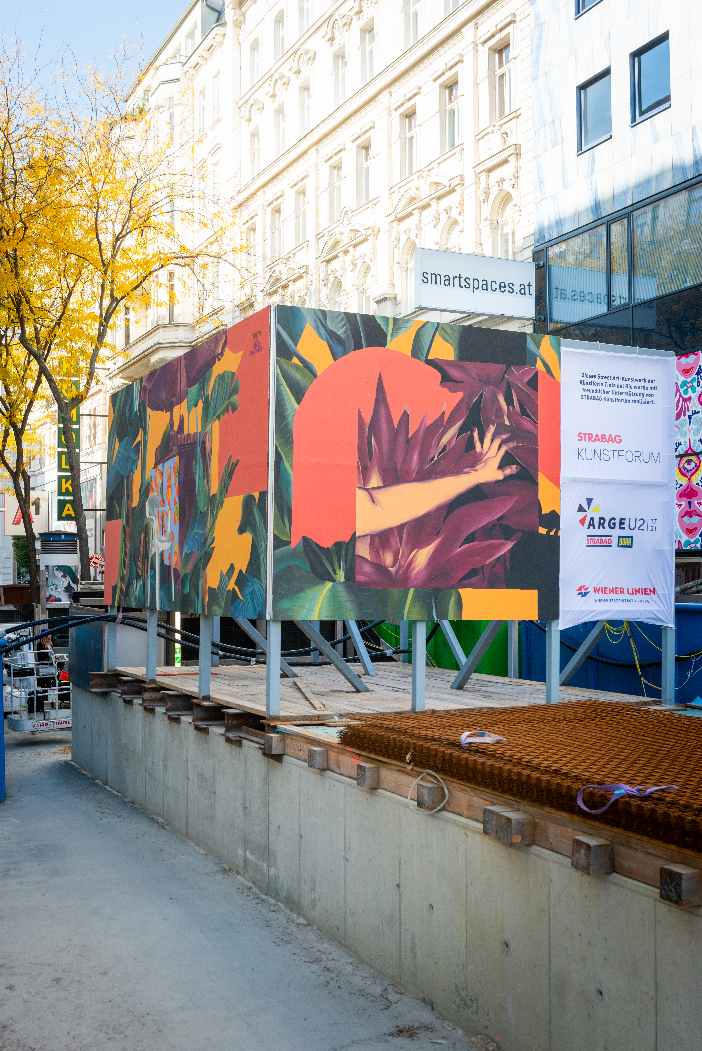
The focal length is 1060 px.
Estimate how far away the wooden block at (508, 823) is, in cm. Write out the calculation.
Edge pixels: (482, 825), (533, 825)
Physical size ≈ 22.3 cm
Size in pixels = 533 - 482 = 51 px
Distance from the camera = focal length * physical size / size in pixels = 1060 * 22.3 / 51 = 463.5 cm
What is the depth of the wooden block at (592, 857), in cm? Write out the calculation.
Edge pixels: (571, 854), (613, 854)
Physical size ≈ 16.5 cm
Size in pixels = 613 - 571 = 42 px
Distance from the camera = focal length * physical size / size in pixels = 1060 * 16.5 / 42 = 416.4 cm
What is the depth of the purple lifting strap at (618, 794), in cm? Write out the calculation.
Edge pixels: (578, 791), (677, 789)
Physical size ≈ 39.7 cm
Size in pixels = sqrt((677 - 578)^2 + (791 - 789)^2) = 99 px
Distance from the camera = focal length * physical size / size in pixels = 1060 * 39.7 / 99 = 425.1 cm
